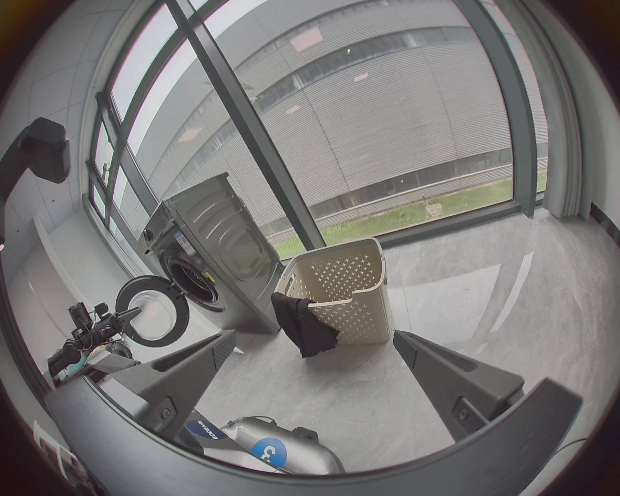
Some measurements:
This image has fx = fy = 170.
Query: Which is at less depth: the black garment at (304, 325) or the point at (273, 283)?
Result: I'd say the black garment at (304, 325).
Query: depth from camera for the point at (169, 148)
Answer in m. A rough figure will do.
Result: It's about 1.01 m away.
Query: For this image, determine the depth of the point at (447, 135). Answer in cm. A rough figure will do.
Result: Its depth is about 63 cm.
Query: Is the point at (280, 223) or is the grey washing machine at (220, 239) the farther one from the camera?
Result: My answer is the point at (280, 223).
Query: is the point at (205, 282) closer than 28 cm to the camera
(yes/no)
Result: no
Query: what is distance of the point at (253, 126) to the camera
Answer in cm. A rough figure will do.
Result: 76 cm from the camera.
